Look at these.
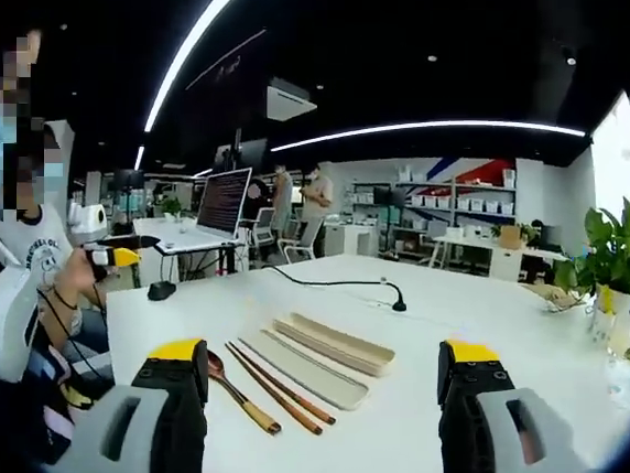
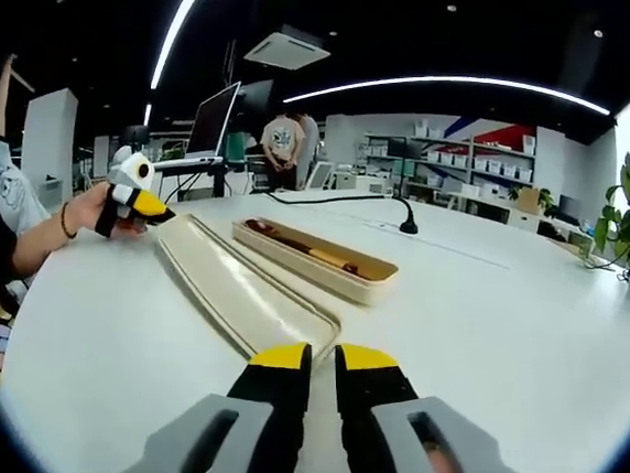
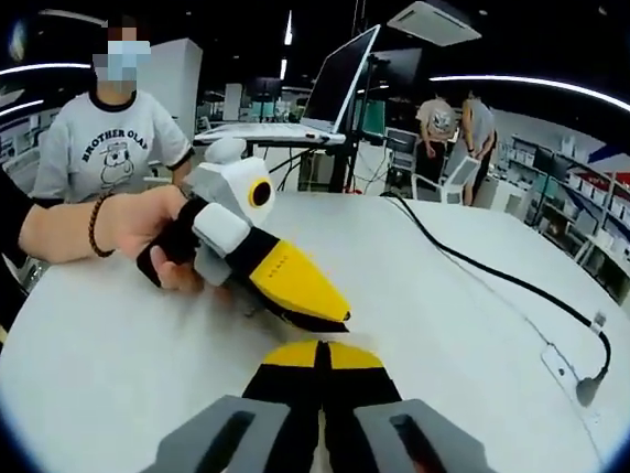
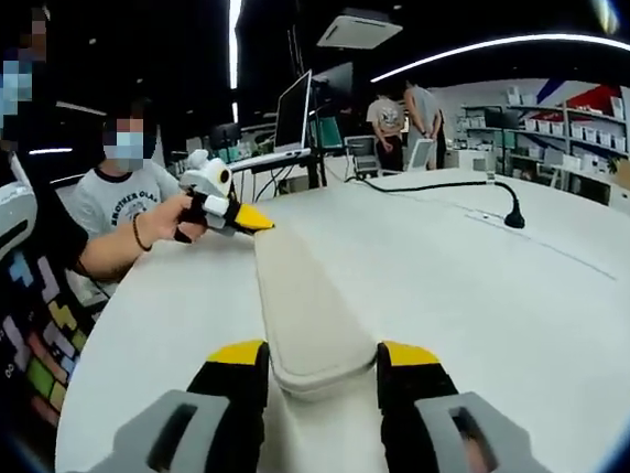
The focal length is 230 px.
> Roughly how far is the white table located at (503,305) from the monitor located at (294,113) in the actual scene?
Just about 712 millimetres.
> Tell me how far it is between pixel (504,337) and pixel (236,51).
Around 3716 millimetres, point to point.
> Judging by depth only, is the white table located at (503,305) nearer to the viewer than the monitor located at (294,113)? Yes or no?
yes
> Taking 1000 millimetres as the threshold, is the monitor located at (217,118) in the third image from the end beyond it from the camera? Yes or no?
no
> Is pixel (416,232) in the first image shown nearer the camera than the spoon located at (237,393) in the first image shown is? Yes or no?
no
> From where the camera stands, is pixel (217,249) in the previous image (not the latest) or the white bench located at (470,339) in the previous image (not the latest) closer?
Pixel (217,249) in the previous image (not the latest) is in front.
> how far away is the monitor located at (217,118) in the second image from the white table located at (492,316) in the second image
Around 787 millimetres.
